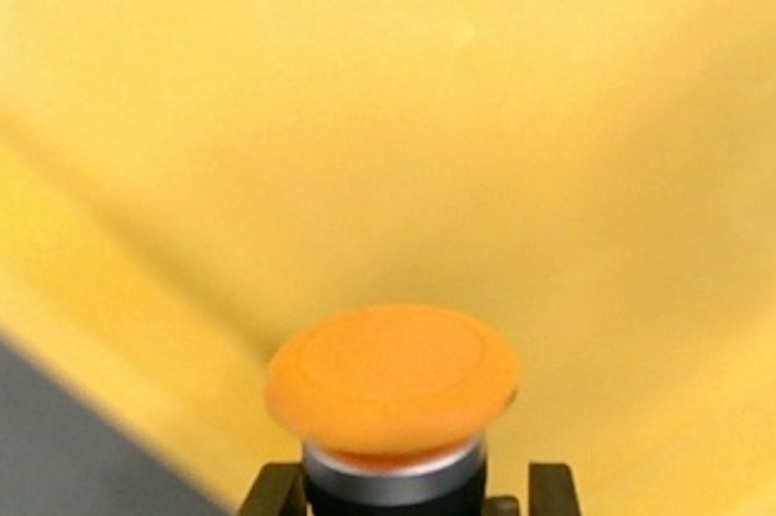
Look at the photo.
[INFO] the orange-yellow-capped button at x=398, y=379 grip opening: 0.036m.
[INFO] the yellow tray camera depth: 0.231m.
